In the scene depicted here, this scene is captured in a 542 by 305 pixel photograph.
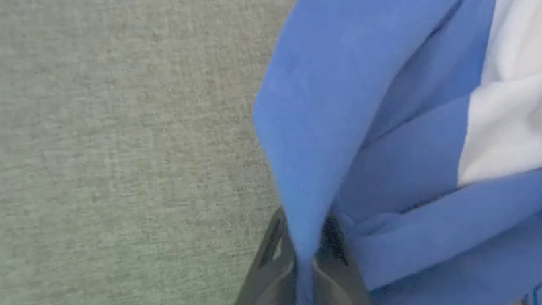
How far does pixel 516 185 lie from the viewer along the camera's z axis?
0.101m

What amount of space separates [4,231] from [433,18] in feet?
0.508

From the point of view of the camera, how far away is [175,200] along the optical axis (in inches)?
4.28

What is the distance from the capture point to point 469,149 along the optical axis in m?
0.105

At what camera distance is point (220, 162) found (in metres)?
0.111

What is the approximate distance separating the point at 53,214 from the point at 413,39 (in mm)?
128

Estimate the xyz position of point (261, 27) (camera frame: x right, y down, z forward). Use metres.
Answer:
(-0.003, -0.046, 0.124)

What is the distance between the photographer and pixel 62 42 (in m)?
0.123

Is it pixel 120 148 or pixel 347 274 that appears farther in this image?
pixel 120 148

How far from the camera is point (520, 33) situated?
110mm

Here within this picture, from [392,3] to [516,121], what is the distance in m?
0.061

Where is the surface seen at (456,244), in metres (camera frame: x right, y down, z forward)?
(0.058, 0.029, 0.095)

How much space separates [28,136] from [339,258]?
10.5 centimetres

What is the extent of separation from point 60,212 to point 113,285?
0.092 ft

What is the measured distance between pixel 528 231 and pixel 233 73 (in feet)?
0.389

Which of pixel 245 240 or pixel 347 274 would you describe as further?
pixel 245 240

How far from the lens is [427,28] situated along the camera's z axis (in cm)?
11.0

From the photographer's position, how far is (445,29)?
114 millimetres

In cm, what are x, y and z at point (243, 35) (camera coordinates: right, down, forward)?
(-1.0, -4.2, 12.3)

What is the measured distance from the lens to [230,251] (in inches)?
4.15
